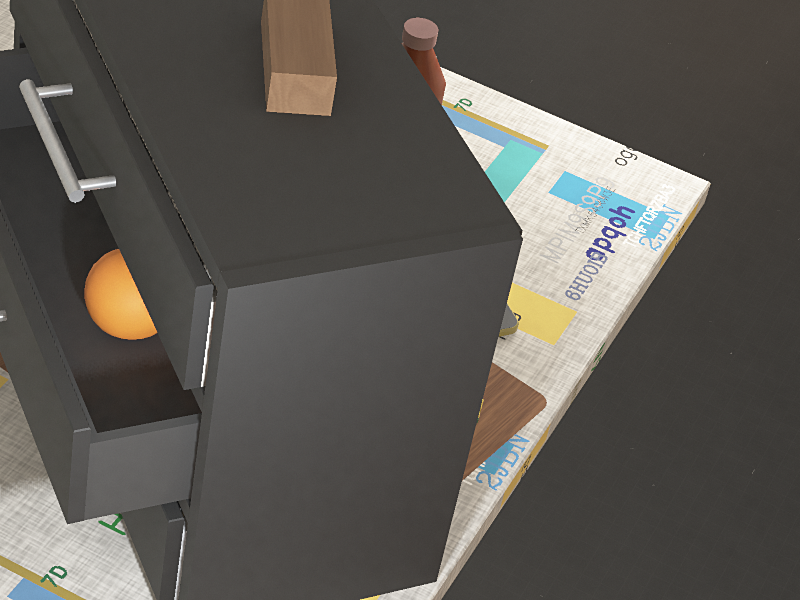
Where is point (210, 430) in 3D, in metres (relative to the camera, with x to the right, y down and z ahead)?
(-0.125, 0.086, 1.415)

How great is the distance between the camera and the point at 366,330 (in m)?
1.408

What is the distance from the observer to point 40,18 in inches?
63.07

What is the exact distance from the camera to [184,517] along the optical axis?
1.531 metres

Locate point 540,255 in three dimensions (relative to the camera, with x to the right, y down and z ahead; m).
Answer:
(0.127, -0.040, 1.943)

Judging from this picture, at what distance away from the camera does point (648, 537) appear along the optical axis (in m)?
2.764

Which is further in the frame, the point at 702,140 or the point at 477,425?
the point at 702,140

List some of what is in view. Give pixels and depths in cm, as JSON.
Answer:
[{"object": "block", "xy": [298, 56], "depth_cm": 146.0}]

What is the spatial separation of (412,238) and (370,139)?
0.101 meters

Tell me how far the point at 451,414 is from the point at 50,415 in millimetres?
278

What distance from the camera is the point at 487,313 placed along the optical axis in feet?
4.741

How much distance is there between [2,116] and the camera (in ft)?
5.726

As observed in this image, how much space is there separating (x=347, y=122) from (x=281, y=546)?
0.309m

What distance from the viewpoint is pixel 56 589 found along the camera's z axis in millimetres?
1584

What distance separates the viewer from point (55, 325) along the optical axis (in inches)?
62.91

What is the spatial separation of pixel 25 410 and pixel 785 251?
191.1cm

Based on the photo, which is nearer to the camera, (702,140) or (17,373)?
(17,373)
